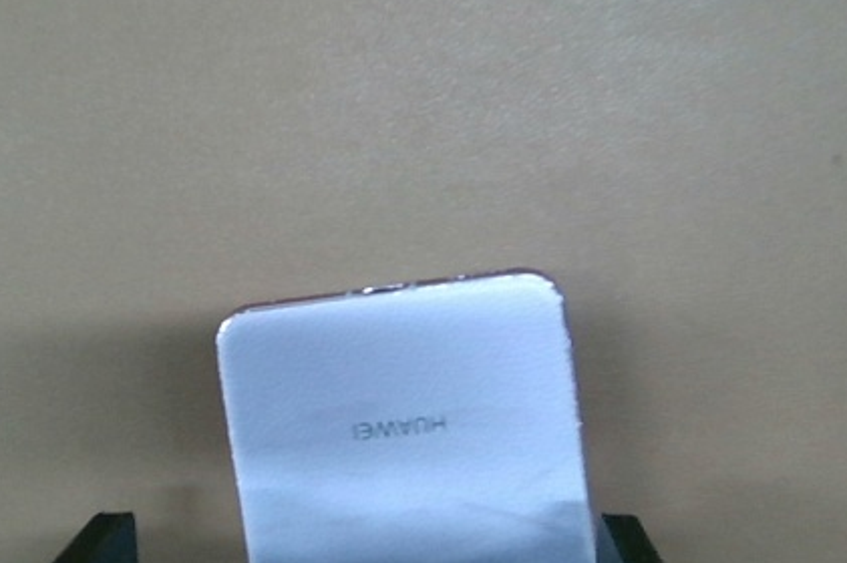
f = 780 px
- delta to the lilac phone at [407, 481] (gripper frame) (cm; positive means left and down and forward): [-0.8, -1.1, +0.0]
